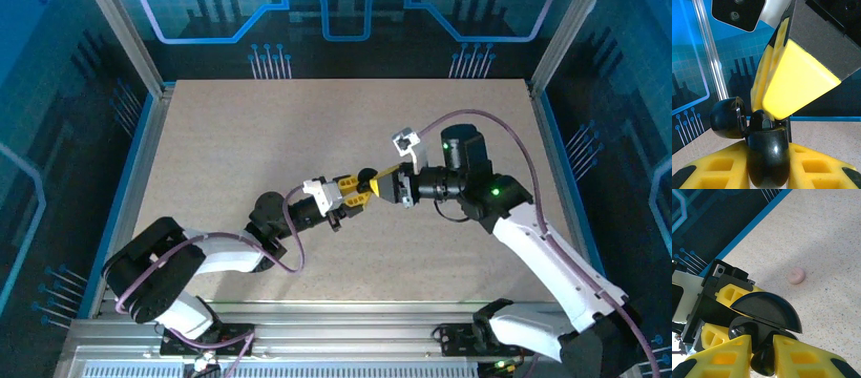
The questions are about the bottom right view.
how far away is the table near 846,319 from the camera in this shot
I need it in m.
0.323

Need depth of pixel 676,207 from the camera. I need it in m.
0.579

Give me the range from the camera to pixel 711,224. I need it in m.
0.674

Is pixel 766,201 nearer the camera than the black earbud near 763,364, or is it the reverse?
black earbud near 763,364

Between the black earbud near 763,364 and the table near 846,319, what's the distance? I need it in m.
0.292

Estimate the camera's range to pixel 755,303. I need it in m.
0.093

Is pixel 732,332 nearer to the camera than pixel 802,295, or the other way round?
pixel 732,332

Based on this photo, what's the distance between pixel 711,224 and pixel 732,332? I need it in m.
0.681

